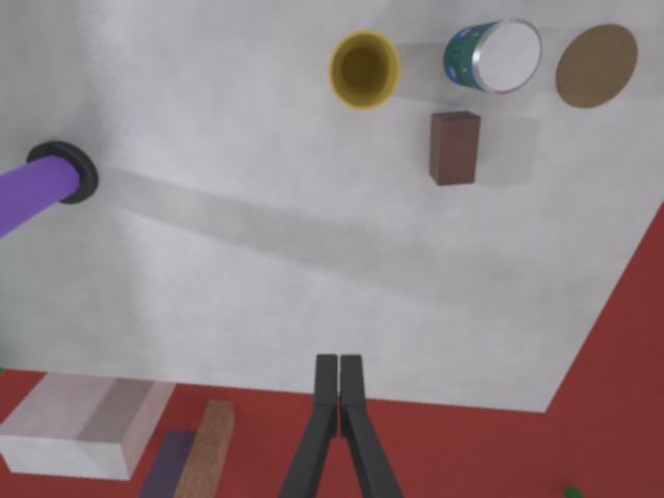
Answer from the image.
What's the spacing between the jaw tips and the cup (millimeters)?
419 millimetres.
How far to the side of the end effector does the can lie (millimeters)?
151 millimetres right.
Find the offset of the block from the fingertip point, expressed in the gripper frame. Measure in millimeters.
147 millimetres right, then 19 millimetres up, then 352 millimetres forward.
Would moving the gripper 200 millimetres in its pointing direction leave it still before the can? Write 1 for yes and 0 for no.
1
How far to the side of the end effector does the surface at column 267, row 74 lie (millimeters)?
90 millimetres left.
